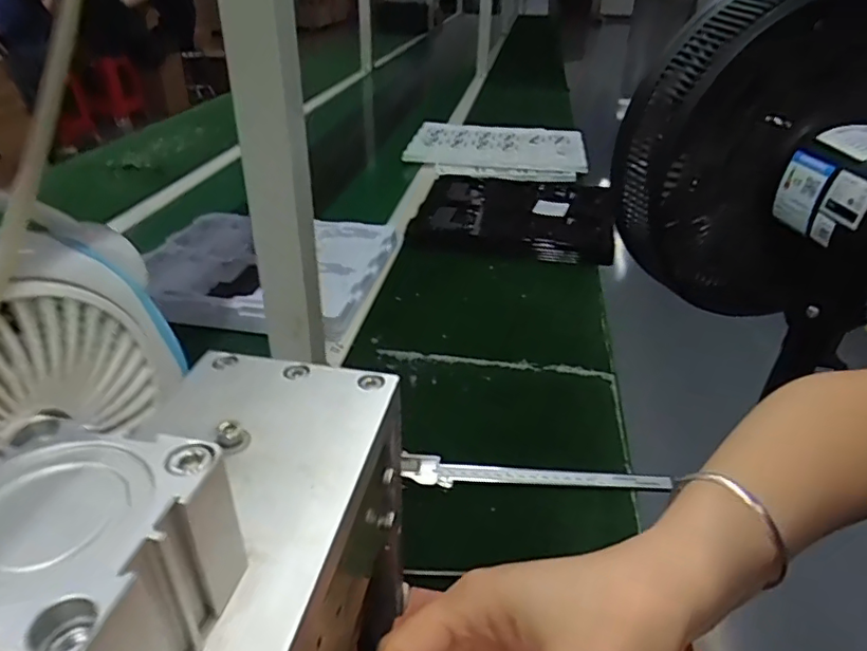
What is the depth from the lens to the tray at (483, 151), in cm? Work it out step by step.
Opposite edges: (403, 151), (587, 161)
Physical size across the view ≈ 41.7 cm
Size in the image = sqrt((587 - 403)^2 + (161 - 151)^2) = 184 px
Focal length ≈ 590 px
Depth = focal length * physical size / size in the image = 590 * 41.7 / 184 = 133.7 cm
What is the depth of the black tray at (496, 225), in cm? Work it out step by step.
Opposite edges: (408, 224), (614, 236)
Physical size across the view ≈ 35.9 cm
Size in the image = sqrt((614 - 408)^2 + (236 - 224)^2) = 206 px
Depth = focal length * physical size / size in the image = 590 * 35.9 / 206 = 102.8 cm
